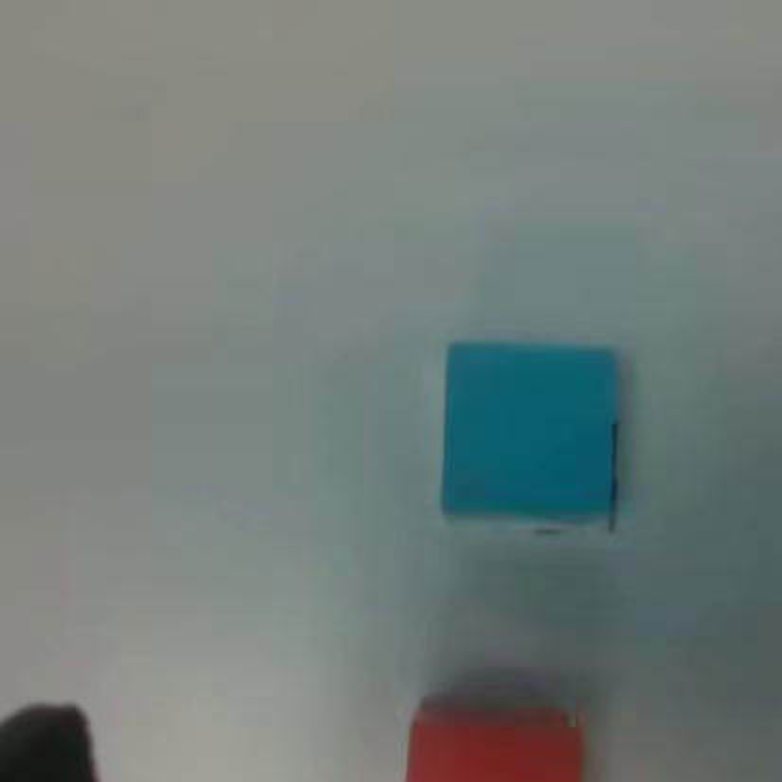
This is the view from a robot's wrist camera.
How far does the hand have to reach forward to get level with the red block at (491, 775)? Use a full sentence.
Along where the gripper points, the separation between its tips and the red block at (491, 775) is 11.9 centimetres.
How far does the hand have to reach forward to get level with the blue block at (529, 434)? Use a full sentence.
Along where the gripper points, the separation between its tips and the blue block at (529, 434) is 16.1 centimetres.
